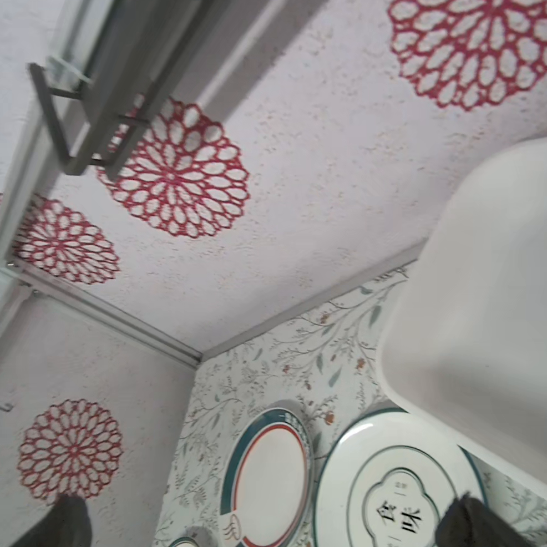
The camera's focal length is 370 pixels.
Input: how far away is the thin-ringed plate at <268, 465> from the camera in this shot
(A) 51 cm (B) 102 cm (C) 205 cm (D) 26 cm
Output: A
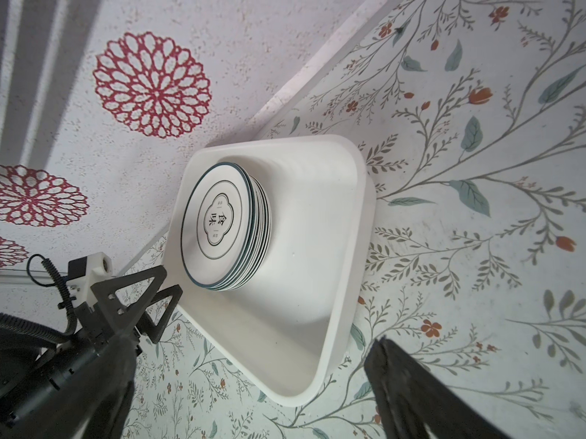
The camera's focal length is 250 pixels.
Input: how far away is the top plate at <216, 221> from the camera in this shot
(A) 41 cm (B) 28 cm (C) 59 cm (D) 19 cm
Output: A
